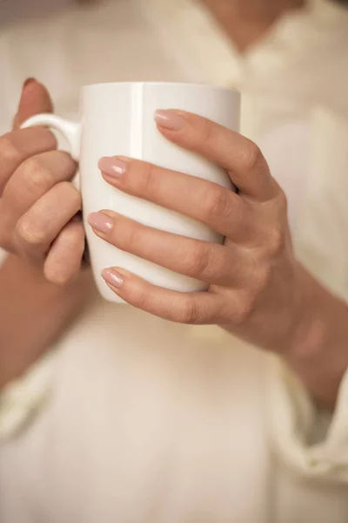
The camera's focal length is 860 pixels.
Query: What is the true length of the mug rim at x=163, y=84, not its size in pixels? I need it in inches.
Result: around 3.1 inches
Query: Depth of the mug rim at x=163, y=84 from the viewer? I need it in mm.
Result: around 420 millimeters
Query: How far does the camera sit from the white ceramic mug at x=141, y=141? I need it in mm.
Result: around 427 millimeters
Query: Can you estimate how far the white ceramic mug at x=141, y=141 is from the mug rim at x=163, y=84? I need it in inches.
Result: around 1.2 inches
